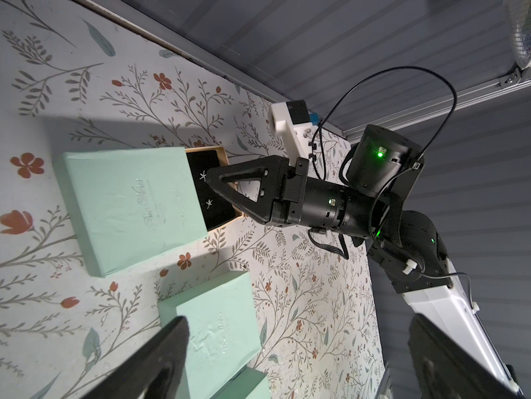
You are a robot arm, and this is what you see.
left or right for the mint cardboard box located at (128, 192) -> Left
How far must you still advance to be level with the mint cardboard box located at (128, 192)? -> 10.6 centimetres
What up/down adjustment of the end effector, in its own frame, centers it on the mint cardboard box located at (128, 192)? -> Up: 0.9 centimetres
